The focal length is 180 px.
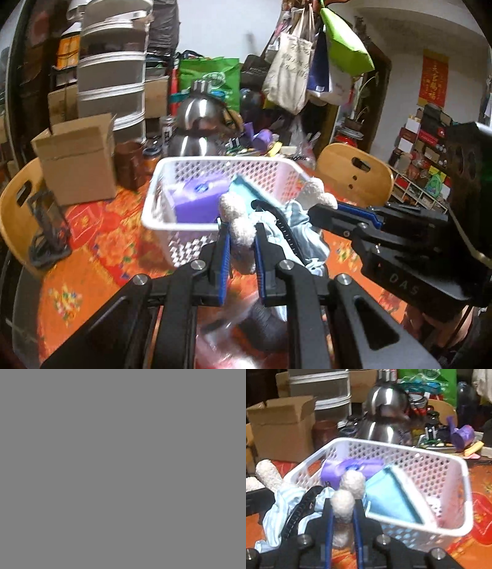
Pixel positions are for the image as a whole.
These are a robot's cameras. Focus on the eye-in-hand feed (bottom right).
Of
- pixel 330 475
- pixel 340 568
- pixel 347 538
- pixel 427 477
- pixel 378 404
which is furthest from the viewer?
pixel 378 404

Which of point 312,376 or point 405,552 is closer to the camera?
point 405,552

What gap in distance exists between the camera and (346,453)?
1.421ft

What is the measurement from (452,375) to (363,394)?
564 millimetres

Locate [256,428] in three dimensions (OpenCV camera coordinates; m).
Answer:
(-0.365, -0.131, 0.496)

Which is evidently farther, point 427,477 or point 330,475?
point 427,477

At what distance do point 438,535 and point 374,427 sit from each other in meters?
0.337

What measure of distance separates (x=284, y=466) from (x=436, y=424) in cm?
56.2

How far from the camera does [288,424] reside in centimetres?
47.7

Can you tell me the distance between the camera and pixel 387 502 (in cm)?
28.6

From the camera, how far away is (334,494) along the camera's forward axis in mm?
109

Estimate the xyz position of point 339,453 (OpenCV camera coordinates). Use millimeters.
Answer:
(-70, -38, 426)

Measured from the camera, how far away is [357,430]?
1.975 ft

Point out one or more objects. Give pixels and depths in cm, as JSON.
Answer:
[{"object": "basket", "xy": [458, 490], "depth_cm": 29.7}]

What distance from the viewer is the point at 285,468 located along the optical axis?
52.7cm

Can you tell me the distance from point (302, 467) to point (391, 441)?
241mm

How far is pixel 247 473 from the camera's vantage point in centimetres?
44.6

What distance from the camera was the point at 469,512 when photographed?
21.5 cm
